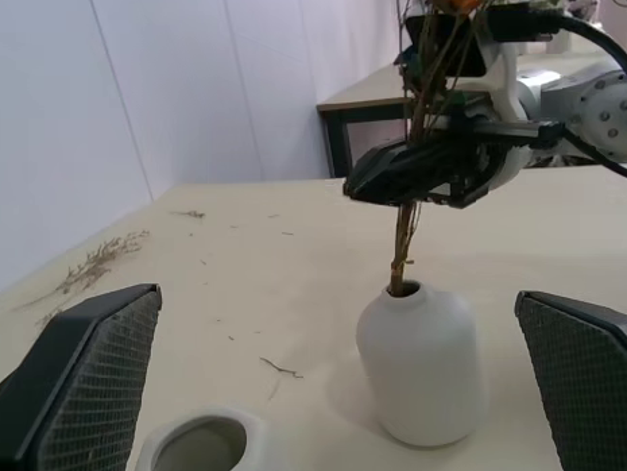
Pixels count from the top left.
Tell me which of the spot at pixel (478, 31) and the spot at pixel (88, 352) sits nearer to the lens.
The spot at pixel (88, 352)
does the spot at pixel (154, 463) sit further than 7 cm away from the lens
Yes
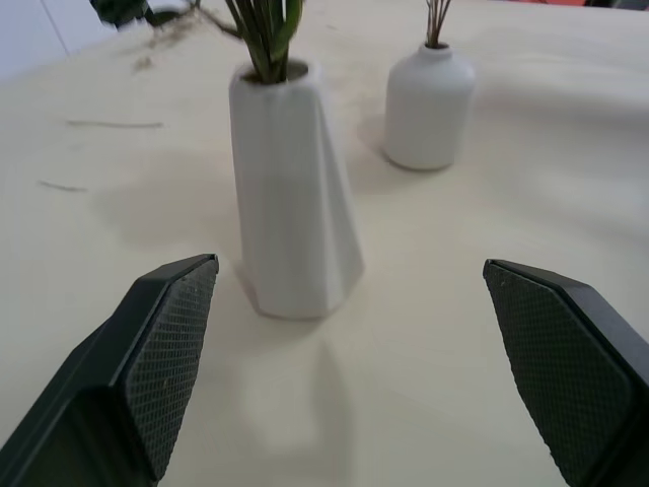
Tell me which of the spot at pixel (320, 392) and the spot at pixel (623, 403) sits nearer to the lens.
The spot at pixel (623, 403)
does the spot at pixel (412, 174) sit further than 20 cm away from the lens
Yes
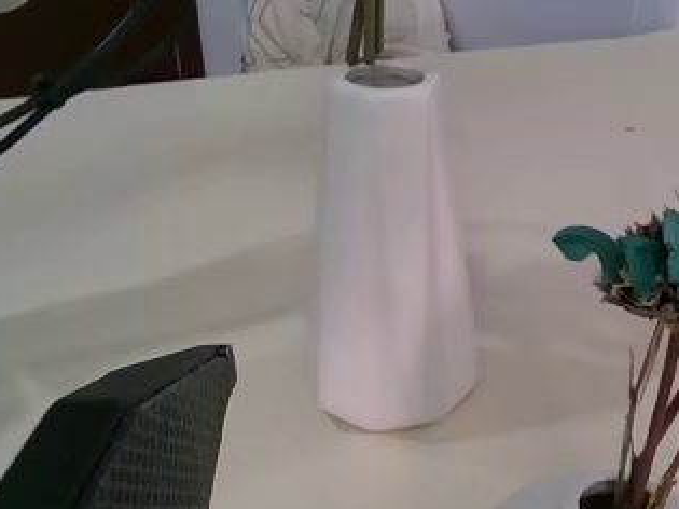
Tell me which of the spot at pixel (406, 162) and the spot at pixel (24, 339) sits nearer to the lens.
The spot at pixel (406, 162)
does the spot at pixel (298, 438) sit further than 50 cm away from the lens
No
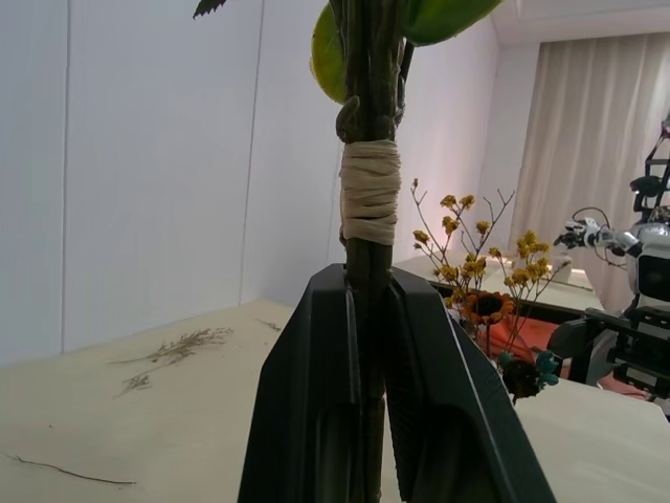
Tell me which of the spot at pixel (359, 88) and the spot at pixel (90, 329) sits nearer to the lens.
The spot at pixel (359, 88)
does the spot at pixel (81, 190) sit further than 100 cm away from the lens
No
